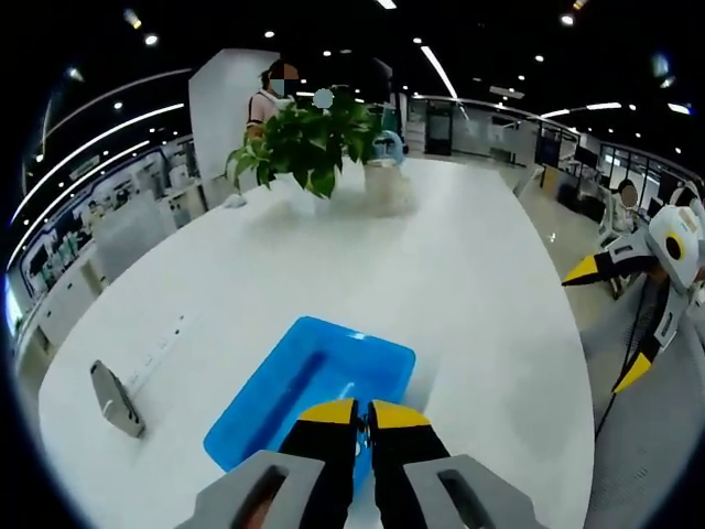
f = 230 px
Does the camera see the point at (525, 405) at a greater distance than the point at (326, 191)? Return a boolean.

false

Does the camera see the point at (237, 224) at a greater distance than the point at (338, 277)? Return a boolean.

true

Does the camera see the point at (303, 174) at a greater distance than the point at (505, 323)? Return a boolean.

true

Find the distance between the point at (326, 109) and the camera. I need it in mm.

412 millimeters or so.

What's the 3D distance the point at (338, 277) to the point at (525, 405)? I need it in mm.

roughly 318 millimeters

